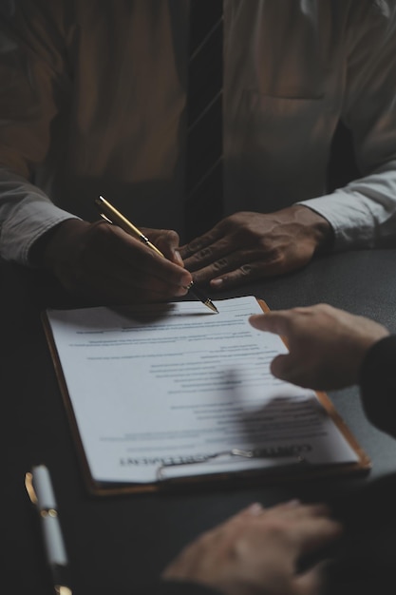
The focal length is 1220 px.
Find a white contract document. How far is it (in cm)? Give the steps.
Pixel: (186, 393)
Opposite edges: (58, 356), (357, 451)
Size in pixels = √((357 − 58)² + (451 − 356)²) = 314 px
True size ≈ 27.1 cm
Depth = focal length × true size / size in pixels = 1220 × 27.1 / 314 = 105.3 cm
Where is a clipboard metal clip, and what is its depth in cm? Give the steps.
Pixel: (235, 452)
Opposite edges: (157, 470), (303, 456)
Size in pixels = √((303 − 157)² + (470 − 456)²) = 147 px
True size ≈ 11.8 cm
Depth = focal length × true size / size in pixels = 1220 × 11.8 / 147 = 97.9 cm
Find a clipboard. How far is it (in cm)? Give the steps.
Pixel: (209, 478)
Opposite edges: (72, 430), (368, 470)
Size in pixels = √((368 − 72)² + (470 − 430)²) = 299 px
True size ≈ 23.5 cm
Depth = focal length × true size / size in pixels = 1220 × 23.5 / 299 = 95.9 cm
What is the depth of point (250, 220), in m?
1.405
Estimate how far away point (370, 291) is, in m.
1.287
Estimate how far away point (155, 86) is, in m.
1.582
